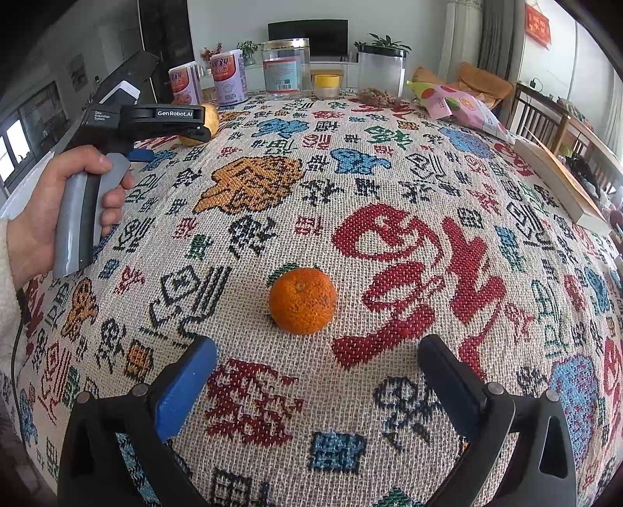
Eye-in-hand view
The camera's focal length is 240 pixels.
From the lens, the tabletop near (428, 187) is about 18.0cm away.
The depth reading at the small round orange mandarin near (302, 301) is 10.3cm.
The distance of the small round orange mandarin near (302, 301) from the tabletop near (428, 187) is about 15.2cm.
